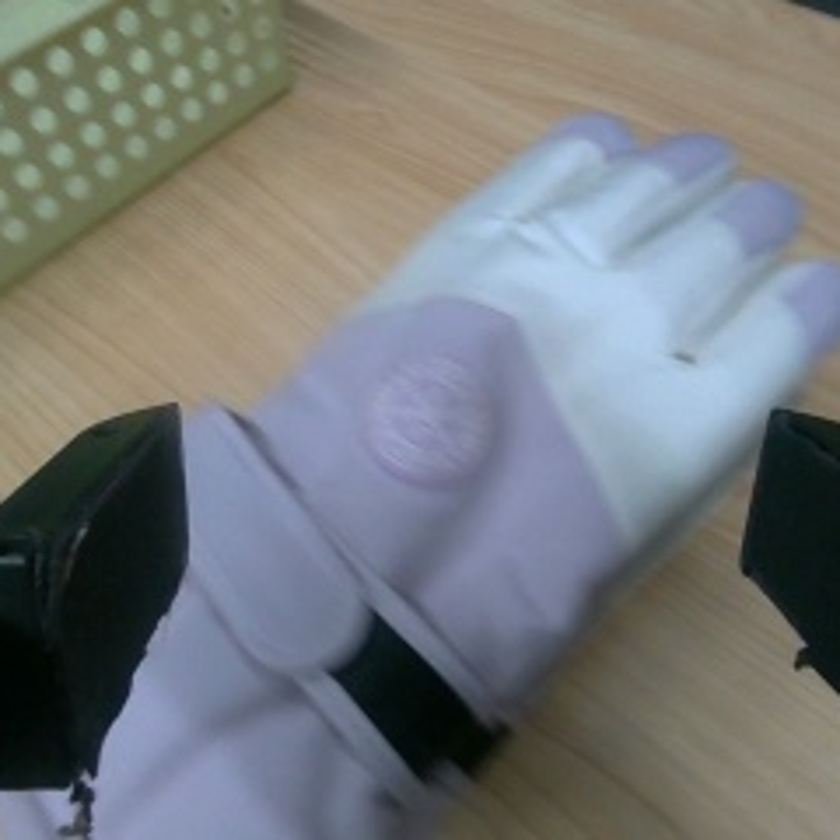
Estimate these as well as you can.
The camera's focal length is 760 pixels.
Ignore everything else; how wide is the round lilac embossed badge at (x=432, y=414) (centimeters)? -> Around 2.7 cm
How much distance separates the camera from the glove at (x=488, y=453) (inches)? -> Around 6.5 in
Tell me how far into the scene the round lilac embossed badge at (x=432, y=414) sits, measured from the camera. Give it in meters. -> Around 0.165 m
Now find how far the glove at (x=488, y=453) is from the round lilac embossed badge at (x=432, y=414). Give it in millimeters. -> Around 15 mm
